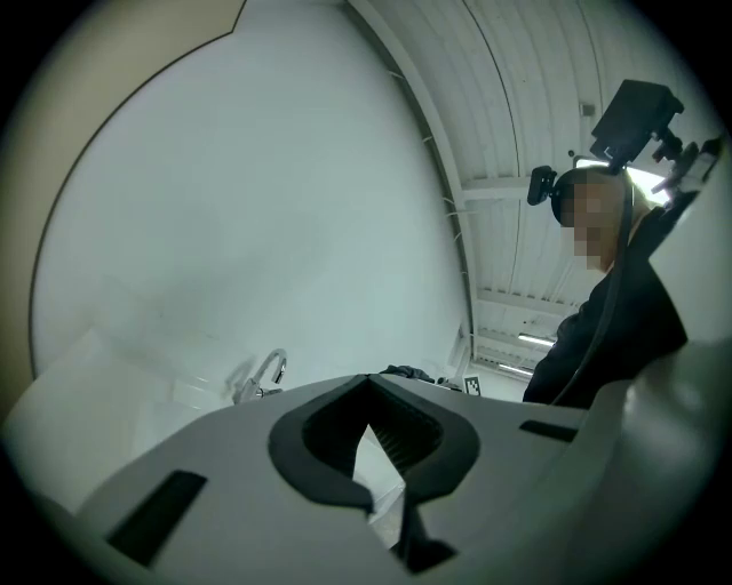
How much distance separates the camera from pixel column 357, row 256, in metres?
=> 0.839 m
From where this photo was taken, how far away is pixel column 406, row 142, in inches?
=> 39.8 in
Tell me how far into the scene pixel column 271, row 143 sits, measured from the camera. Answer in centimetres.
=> 45.6 cm
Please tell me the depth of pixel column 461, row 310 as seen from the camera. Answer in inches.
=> 110.5 in
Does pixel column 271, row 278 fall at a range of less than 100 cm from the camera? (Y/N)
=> Y
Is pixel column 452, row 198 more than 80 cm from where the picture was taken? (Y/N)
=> Y
